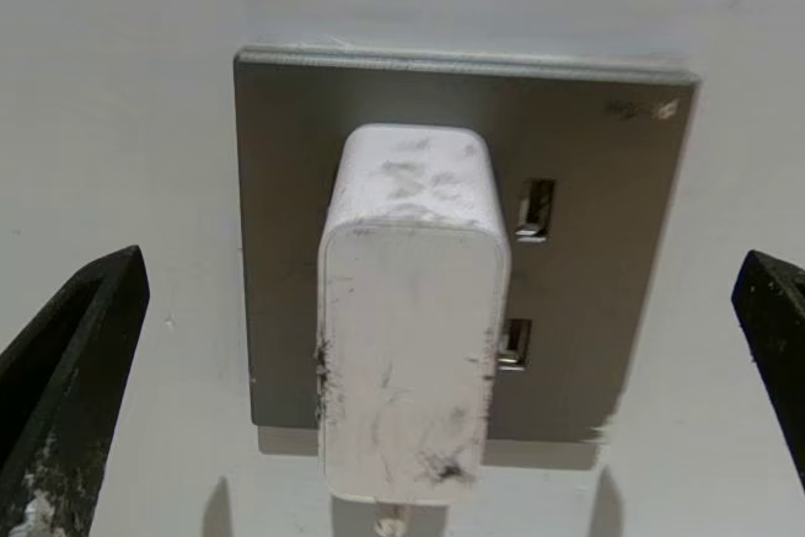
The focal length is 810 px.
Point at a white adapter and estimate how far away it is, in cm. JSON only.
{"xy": [416, 252], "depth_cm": 12.7}
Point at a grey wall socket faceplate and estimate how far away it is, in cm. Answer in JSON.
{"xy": [579, 123], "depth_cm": 16.1}
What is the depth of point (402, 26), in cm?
16.1
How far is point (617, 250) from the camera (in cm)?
17.5
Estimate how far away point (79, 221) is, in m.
0.181
